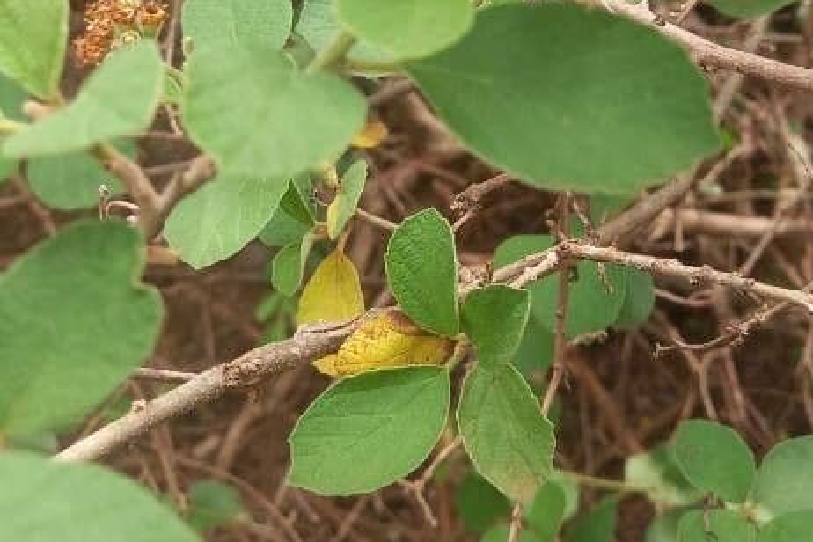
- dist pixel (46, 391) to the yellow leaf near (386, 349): 9.4 centimeters
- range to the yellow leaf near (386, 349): 30.7 centimeters
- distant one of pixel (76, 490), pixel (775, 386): Pixel (775, 386)
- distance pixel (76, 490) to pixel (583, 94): 7.4 centimeters
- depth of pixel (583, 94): 22.2 centimeters
